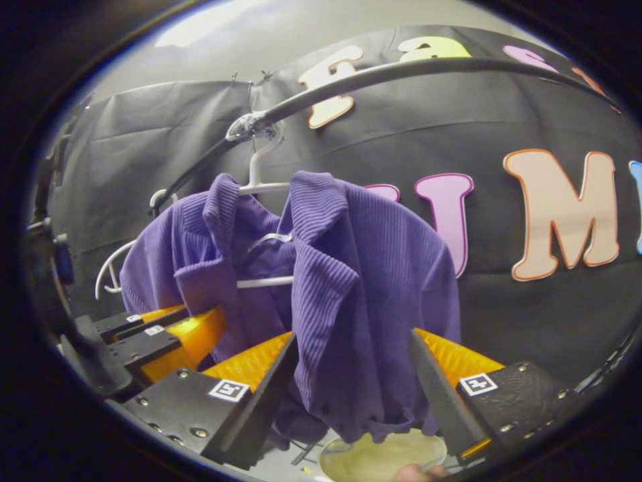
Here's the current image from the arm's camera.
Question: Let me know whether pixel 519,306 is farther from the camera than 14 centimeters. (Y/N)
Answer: Y

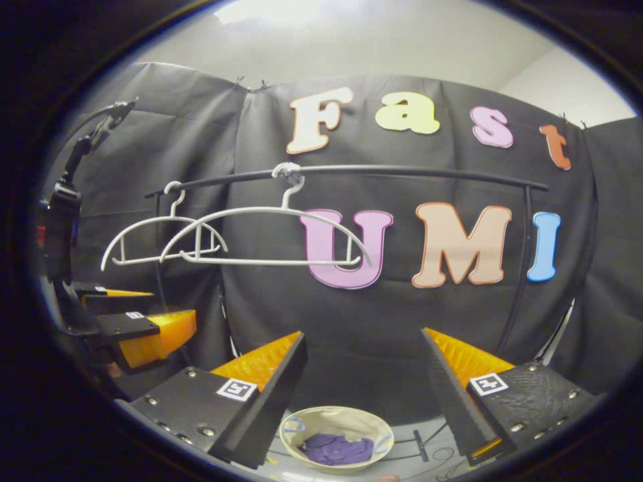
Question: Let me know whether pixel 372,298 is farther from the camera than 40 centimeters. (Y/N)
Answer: Y

